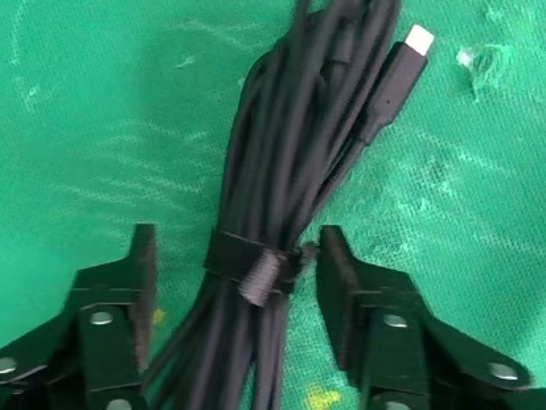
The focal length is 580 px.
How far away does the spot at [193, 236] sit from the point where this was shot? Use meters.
0.182 meters.

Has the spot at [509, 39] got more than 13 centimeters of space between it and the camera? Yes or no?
Yes.

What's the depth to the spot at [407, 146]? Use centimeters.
18.6 centimeters.

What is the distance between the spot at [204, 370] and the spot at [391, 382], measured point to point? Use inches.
3.2 inches.

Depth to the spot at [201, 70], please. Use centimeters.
17.9 centimeters.

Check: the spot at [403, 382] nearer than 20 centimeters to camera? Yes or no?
Yes.

